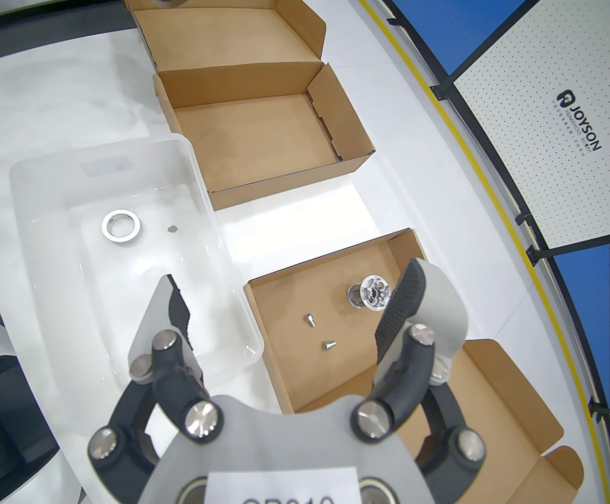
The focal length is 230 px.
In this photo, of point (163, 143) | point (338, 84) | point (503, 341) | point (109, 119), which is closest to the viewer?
point (163, 143)

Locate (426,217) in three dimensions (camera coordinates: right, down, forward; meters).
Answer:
(0.804, -0.193, 1.374)

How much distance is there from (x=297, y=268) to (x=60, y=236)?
0.330 metres

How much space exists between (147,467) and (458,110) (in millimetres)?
2375

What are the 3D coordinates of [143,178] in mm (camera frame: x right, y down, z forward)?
(-220, -104, 328)

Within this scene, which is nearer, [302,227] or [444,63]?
[302,227]

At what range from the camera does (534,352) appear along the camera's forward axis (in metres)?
1.433

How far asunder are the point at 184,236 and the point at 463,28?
2.190 metres

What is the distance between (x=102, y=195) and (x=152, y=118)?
6.19 inches

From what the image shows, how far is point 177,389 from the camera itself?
65mm

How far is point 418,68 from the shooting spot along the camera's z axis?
5.548ft

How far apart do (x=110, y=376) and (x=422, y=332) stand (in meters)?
0.367

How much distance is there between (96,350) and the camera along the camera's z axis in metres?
0.283

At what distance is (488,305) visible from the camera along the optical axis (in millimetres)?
1380

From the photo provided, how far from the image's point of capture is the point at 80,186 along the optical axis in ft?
0.990

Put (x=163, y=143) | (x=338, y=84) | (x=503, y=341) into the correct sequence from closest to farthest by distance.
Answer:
1. (x=163, y=143)
2. (x=338, y=84)
3. (x=503, y=341)

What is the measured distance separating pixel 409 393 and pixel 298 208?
381 millimetres

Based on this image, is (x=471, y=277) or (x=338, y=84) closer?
(x=338, y=84)

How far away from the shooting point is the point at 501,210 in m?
1.655

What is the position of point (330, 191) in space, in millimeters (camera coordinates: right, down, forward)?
(69, -116, 457)

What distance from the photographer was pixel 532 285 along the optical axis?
158.5 centimetres

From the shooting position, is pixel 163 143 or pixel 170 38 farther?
pixel 170 38

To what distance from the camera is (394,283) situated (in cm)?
44.5
